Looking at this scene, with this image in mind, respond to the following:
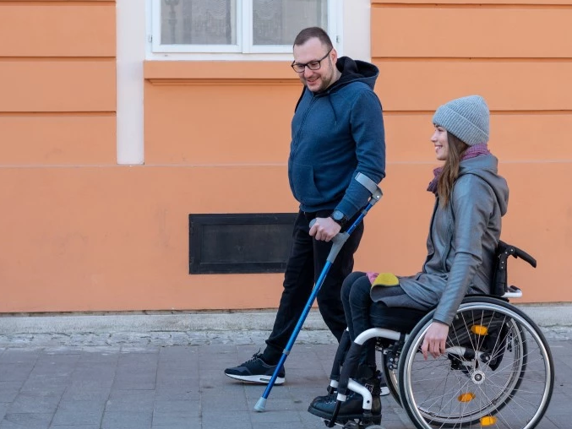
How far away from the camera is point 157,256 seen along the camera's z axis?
518 inches

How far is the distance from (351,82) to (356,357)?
1.95 metres

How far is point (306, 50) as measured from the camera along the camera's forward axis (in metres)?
9.81

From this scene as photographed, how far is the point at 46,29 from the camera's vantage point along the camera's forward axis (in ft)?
42.6

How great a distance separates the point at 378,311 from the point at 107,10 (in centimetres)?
509

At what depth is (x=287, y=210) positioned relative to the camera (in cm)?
1329

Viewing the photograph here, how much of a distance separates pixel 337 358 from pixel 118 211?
171 inches

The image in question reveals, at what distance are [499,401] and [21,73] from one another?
5.09 meters

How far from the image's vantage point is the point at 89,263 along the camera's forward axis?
13.1 m

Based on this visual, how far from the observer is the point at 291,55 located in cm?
1338

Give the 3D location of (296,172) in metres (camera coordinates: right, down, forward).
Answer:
(0.05, -0.21, 10.24)

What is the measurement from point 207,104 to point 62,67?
3.13ft

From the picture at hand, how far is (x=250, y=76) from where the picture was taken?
13095 millimetres

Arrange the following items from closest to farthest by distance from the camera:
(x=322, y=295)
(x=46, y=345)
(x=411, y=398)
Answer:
(x=411, y=398)
(x=322, y=295)
(x=46, y=345)

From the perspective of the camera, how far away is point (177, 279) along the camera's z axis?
13.2 meters

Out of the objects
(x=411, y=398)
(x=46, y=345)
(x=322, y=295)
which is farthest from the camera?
(x=46, y=345)

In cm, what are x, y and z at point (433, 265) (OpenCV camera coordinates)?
(62, 22, 862)

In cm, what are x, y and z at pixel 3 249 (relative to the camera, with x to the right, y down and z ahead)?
(-178, 22, 1299)

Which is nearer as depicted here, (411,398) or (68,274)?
(411,398)

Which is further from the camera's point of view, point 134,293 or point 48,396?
point 134,293

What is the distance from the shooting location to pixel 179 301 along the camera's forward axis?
43.3 ft

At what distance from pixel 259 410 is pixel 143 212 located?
3448 millimetres

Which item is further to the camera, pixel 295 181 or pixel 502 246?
pixel 295 181
